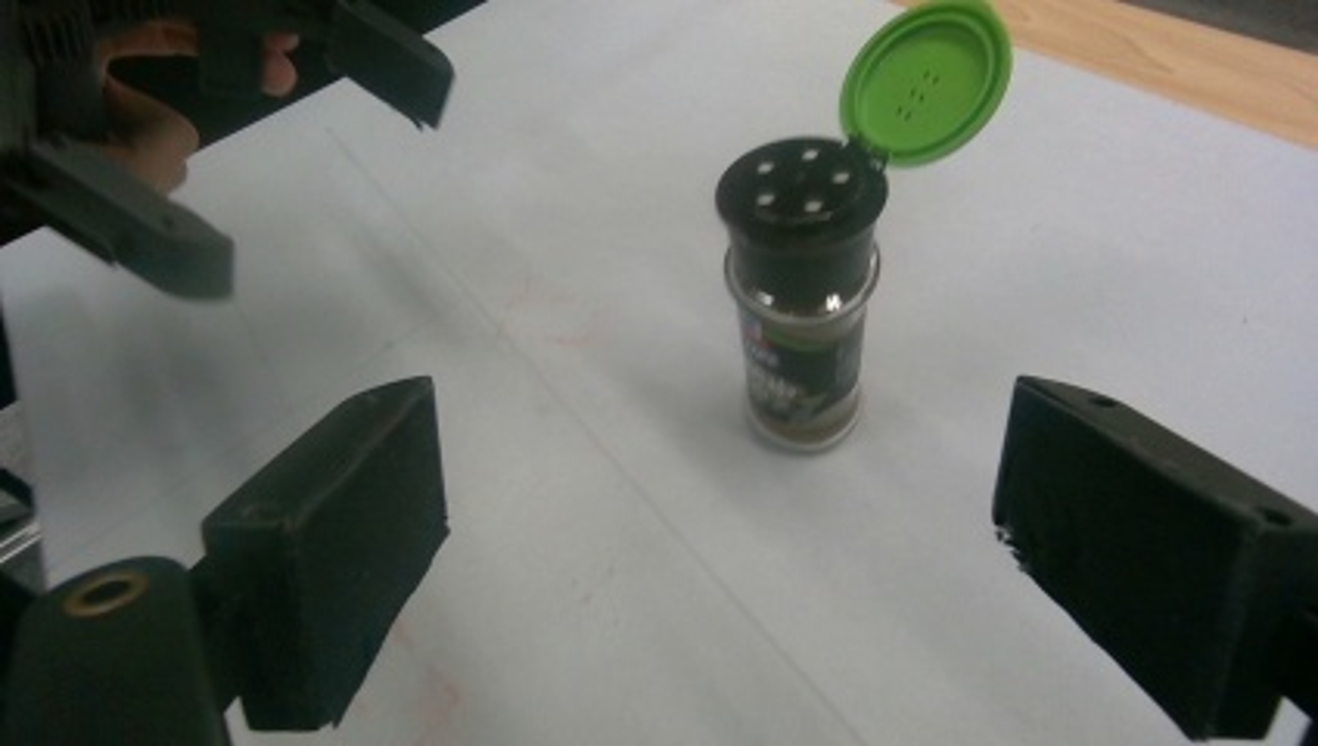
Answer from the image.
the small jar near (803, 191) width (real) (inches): 1.4
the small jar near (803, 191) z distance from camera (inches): 6.4
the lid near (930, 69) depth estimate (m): 0.163
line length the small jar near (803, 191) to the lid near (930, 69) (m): 0.044
